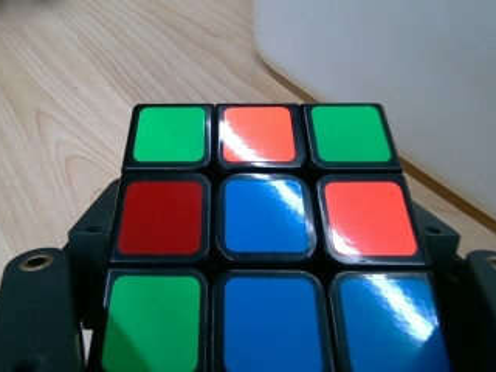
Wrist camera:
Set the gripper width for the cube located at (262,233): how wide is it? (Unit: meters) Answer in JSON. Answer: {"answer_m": 0.018}
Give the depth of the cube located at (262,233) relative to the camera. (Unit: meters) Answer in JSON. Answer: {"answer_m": 0.066}
